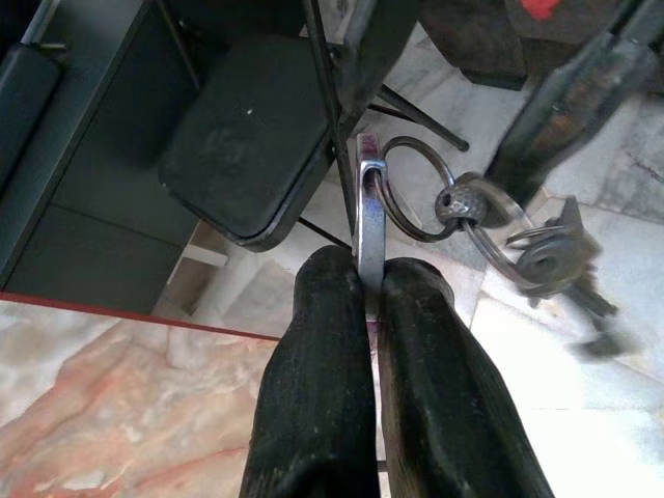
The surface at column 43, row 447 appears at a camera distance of 33.5 cm.
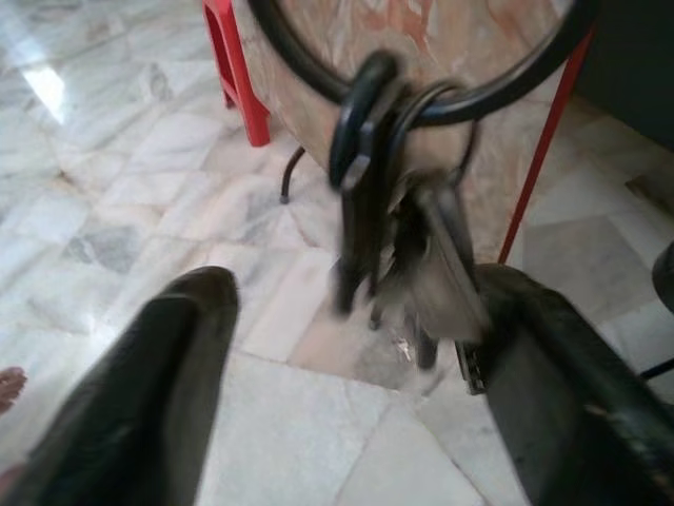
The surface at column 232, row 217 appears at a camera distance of 118.9 cm.
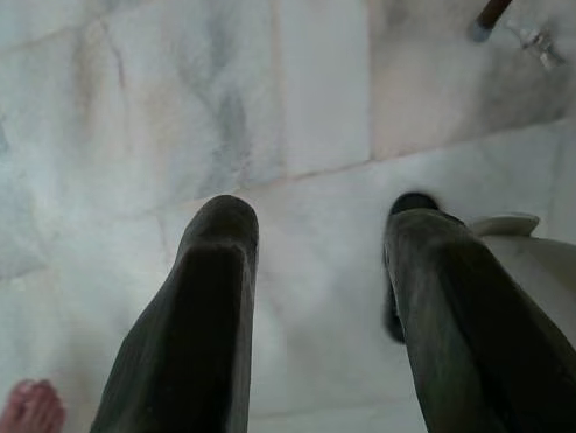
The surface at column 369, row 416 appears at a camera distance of 65.0 cm.
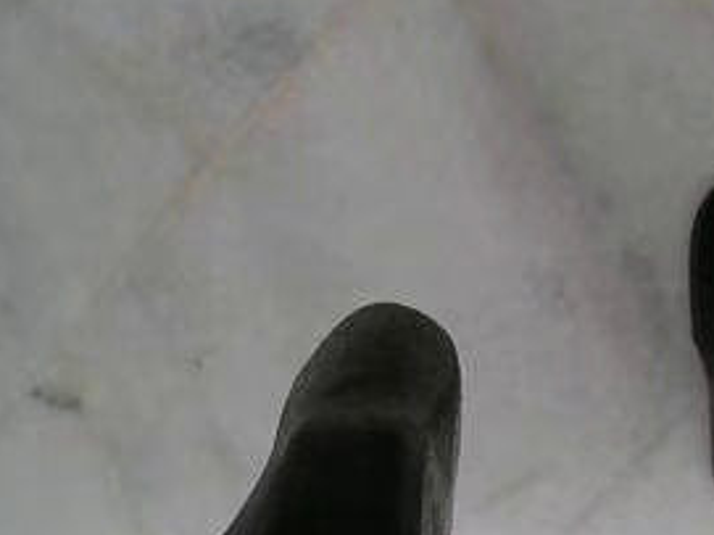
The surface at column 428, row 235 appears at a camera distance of 62.1 cm.
